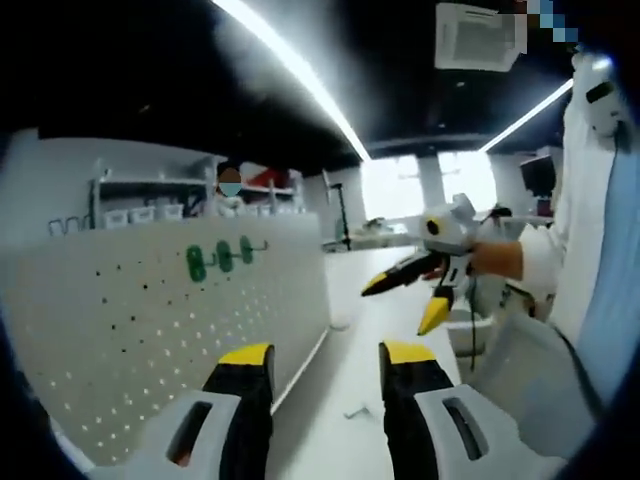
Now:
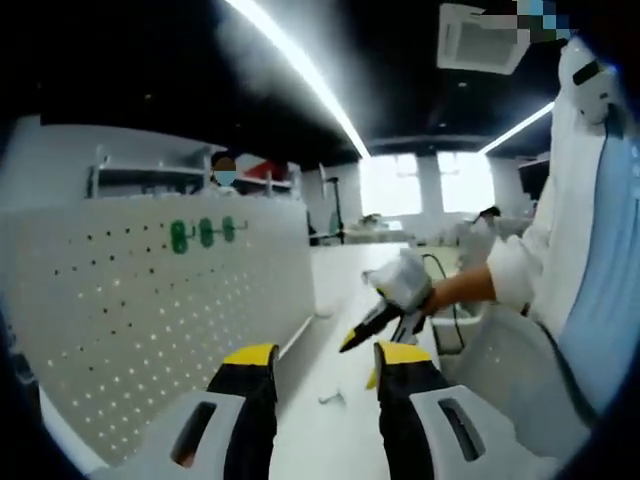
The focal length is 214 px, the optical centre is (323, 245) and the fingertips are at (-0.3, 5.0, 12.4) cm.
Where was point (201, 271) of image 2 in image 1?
[220, 296]
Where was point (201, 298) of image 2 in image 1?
[222, 322]
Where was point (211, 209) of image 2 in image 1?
[226, 230]
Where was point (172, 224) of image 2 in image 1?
[188, 250]
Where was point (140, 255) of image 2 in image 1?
[156, 284]
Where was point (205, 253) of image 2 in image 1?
[223, 277]
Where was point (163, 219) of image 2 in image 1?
[179, 246]
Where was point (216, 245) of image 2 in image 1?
[235, 269]
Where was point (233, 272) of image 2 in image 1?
[253, 295]
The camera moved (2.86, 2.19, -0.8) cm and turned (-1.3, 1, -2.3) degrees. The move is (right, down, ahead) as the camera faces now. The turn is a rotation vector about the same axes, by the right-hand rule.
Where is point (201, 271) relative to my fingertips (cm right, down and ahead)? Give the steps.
Same point in image 1: (220, 296)
Lens distortion: too large to triangulate
Estimated depth ≈ 27.4 cm
Right of the camera ≈ -17.9 cm
Down from the camera ≈ 3.8 cm
From the fingertips = (right, down, depth) - fingertips = (-17.9, 3.8, 27.4) - (-0.3, 5.0, 12.4) = (-17.6, -1.2, 15.0) cm
Between the fingers? no
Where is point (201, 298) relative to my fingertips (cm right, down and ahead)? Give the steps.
Same point in image 1: (222, 322)
Lens distortion: too large to triangulate
Estimated depth ≈ 26.9 cm
Right of the camera ≈ -18.0 cm
Down from the camera ≈ 7.8 cm
From the fingertips = (right, down, depth) - fingertips = (-18.0, 7.8, 26.9) - (-0.3, 5.0, 12.4) = (-17.7, 2.8, 14.5) cm
Between the fingers? no
